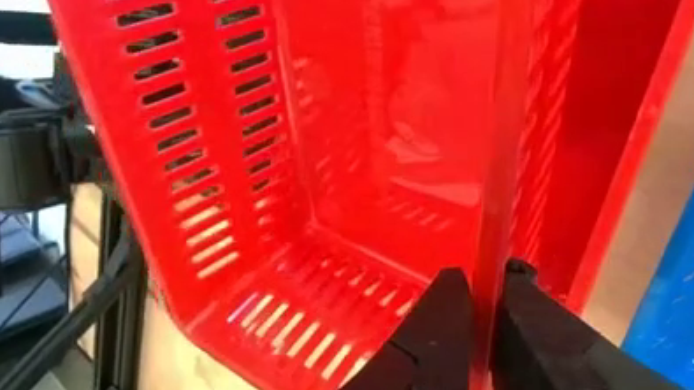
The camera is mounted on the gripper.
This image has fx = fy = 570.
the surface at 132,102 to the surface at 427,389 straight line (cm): 13.6
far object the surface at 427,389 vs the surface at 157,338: surface at 157,338
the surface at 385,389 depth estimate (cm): 6.2
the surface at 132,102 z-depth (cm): 16.9
